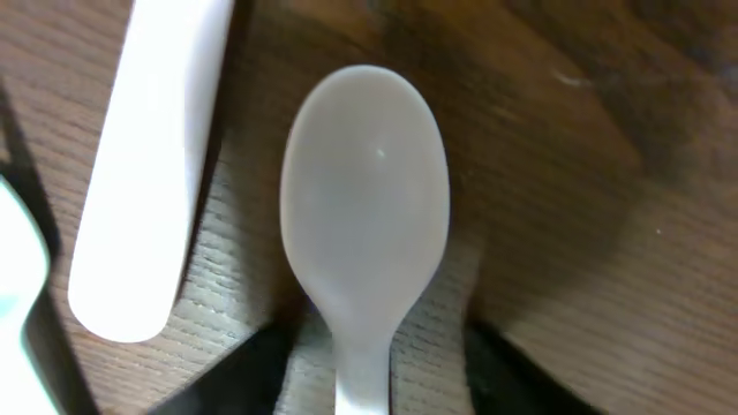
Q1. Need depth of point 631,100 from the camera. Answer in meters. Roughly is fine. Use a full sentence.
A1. In camera coordinates, point 631,100 has a depth of 0.07 metres.

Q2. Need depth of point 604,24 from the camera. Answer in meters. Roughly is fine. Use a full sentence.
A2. In camera coordinates, point 604,24 has a depth of 0.07 metres.

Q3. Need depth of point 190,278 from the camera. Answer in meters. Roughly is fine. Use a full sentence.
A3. In camera coordinates, point 190,278 has a depth of 0.09 metres.

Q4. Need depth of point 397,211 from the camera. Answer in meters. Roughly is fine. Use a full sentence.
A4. In camera coordinates, point 397,211 has a depth of 0.07 metres.

